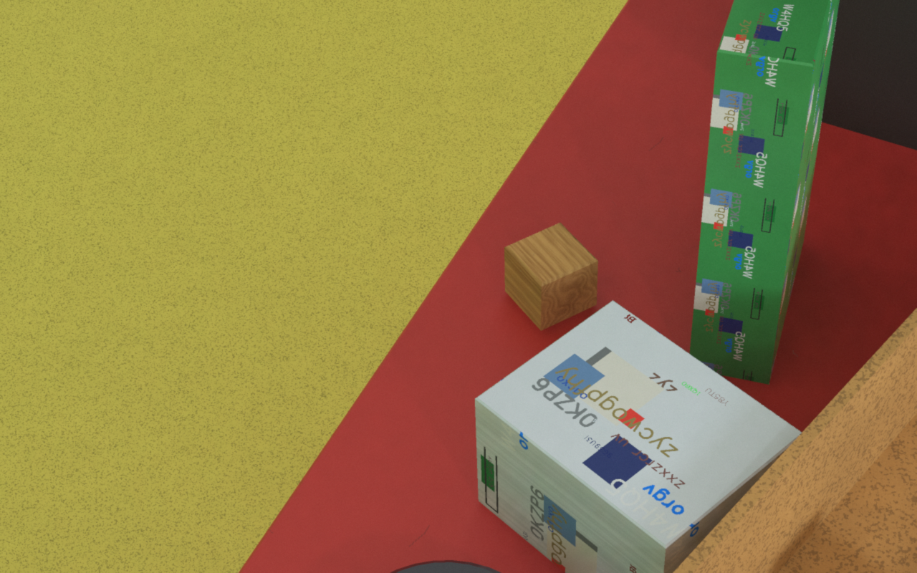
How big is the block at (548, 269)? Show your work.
Physical span ≈ 4.2 cm
Edges: (532, 235), (570, 316)
Span in the image = √((570 - 532)² + (316 - 235)²) = 89 px
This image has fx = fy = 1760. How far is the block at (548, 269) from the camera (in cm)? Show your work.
Distance = focal length · physical span / span in the image = 1760 · 4.2 / 89 = 83.1 cm
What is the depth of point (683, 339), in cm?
80.8
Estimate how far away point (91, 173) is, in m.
1.86
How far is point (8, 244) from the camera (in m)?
1.79
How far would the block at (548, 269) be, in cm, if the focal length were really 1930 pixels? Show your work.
Distance = focal length · physical span / span in the image = 1930 · 4.2 / 89 = 91.1 cm
